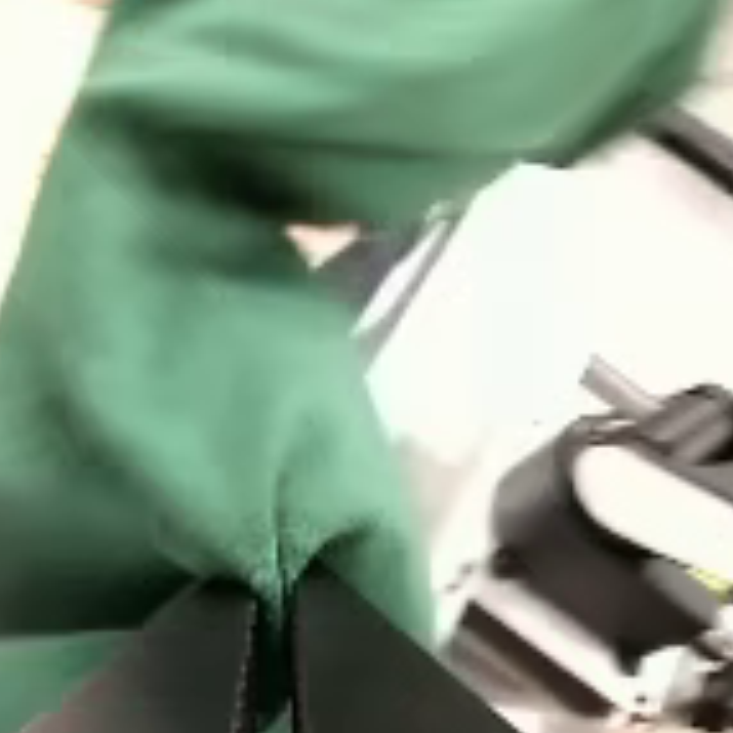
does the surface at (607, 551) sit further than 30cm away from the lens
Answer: Yes
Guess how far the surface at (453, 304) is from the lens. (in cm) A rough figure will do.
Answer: 83cm
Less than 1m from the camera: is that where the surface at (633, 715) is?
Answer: Yes
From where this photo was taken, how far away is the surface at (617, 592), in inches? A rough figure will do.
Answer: 27in
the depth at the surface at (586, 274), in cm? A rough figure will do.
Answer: 91cm
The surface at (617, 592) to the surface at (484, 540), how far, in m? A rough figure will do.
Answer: 0.08m
